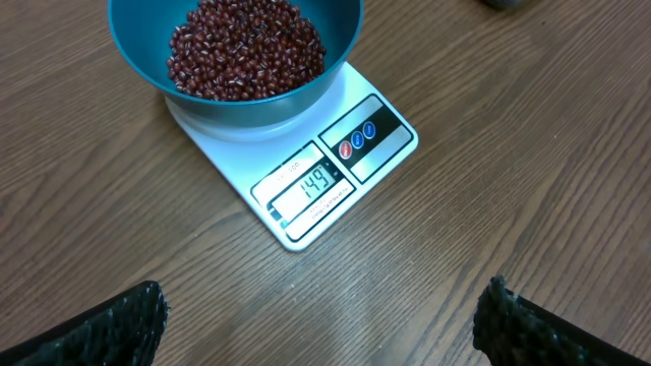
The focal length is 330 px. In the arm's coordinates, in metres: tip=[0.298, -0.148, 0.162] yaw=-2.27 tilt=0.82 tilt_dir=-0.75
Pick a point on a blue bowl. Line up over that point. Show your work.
Blue bowl: at (143, 19)
Going straight down, the gripper lands at: (312, 306)
Error right in the picture ≈ -0.131 m
Error up in the picture ≈ 0.194 m
Picture right, in the arm's axes = (cos(yaw), sin(yaw)) = (cos(-2.27), sin(-2.27)) = (-0.644, -0.765)
Picture up, in the arm's axes = (-sin(yaw), cos(yaw)) = (0.765, -0.644)
Move = error right × picture right + error up × picture up = -0.131 × (-0.644, -0.765) + 0.194 × (0.765, -0.644) = (0.233, -0.025) m
Goal = tip + move = (0.298, -0.148) + (0.233, -0.025) = (0.531, -0.173) m
Length of the move = √(0.233² + (-0.025)²) = 0.234 m
Lined up to begin with (within 0.02 m)? 0.234 ≥ 0.02, so no
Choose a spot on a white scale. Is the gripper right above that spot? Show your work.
White scale: at (303, 164)
Going straight down, the gripper lands at: (312, 306)
Error right in the picture ≈ -0.011 m
Error up in the picture ≈ 0.110 m
Picture right, in the arm's axes = (cos(yaw), sin(yaw)) = (cos(-2.27), sin(-2.27)) = (-0.644, -0.765)
Picture up, in the arm's axes = (-sin(yaw), cos(yaw)) = (0.765, -0.644)
Move = error right × picture right + error up × picture up = -0.011 × (-0.644, -0.765) + 0.110 × (0.765, -0.644) = (0.091, -0.062) m
Goal = tip + move = (0.298, -0.148) + (0.091, -0.062) = (0.389, -0.210) m
Length of the move = √(0.091² + (-0.062)²) = 0.110 m
Lined up (within 0.02 m)? 0.110 ≥ 0.02, so no
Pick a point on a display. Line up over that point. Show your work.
Display: at (315, 182)
Going straight down, the gripper lands at: (312, 306)
Error right in the picture ≈ 0.000 m
Error up in the picture ≈ 0.095 m
Picture right, in the arm's axes = (cos(yaw), sin(yaw)) = (cos(-2.27), sin(-2.27)) = (-0.644, -0.765)
Picture up, in the arm's axes = (-sin(yaw), cos(yaw)) = (0.765, -0.644)
Move = error right × picture right + error up × picture up = 0.000 × (-0.644, -0.765) + 0.095 × (0.765, -0.644) = (0.073, -0.061) m
Goal = tip + move = (0.298, -0.148) + (0.073, -0.061) = (0.371, -0.209) m
Length of the move = √(0.073² + (-0.061)²) = 0.095 m
Lined up to begin with (within 0.02 m)? 0.095 ≥ 0.02, so no
